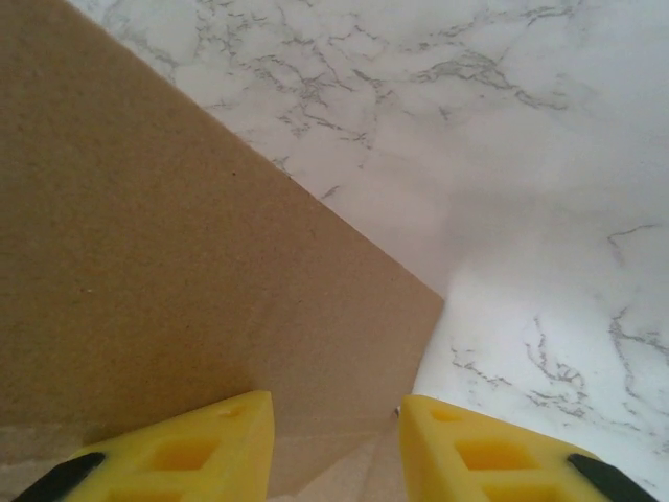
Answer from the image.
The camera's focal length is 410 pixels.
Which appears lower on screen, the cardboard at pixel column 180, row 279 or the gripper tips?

The gripper tips.

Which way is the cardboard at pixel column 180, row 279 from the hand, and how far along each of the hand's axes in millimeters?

Left by 27 mm, up by 38 mm, back by 8 mm.

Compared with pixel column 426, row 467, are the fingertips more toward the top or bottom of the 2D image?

Top.

